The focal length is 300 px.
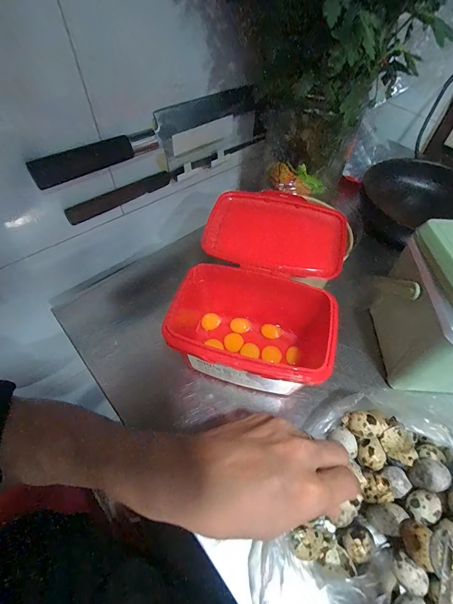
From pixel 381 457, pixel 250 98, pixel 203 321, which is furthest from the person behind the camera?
pixel 250 98

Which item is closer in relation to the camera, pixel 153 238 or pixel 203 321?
pixel 203 321

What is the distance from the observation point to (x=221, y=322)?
374mm

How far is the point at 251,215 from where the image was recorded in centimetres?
37.1

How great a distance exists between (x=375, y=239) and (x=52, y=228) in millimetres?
500

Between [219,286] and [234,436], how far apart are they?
6.77 inches

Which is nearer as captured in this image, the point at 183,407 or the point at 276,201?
the point at 183,407

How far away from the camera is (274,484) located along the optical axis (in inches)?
7.58

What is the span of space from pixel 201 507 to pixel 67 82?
0.317m

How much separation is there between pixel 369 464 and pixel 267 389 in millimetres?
113

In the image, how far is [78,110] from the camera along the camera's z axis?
0.919 ft

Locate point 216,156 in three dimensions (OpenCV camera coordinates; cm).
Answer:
(-1.5, -21.0, 42.9)

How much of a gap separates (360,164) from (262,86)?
214 mm

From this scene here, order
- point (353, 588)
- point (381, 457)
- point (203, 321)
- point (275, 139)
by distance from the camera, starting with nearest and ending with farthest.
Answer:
point (353, 588)
point (381, 457)
point (203, 321)
point (275, 139)

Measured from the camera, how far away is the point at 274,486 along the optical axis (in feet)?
0.630

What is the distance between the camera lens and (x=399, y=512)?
0.253 m

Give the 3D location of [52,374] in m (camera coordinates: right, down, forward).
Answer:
(-0.310, 0.129, 0.530)

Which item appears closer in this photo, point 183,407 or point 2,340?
point 183,407

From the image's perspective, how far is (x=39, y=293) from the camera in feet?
1.311

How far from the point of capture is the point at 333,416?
0.286 m

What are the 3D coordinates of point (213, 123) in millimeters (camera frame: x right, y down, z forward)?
(-17, -228, 381)

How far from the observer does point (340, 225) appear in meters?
0.358

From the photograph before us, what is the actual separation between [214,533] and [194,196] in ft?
1.416
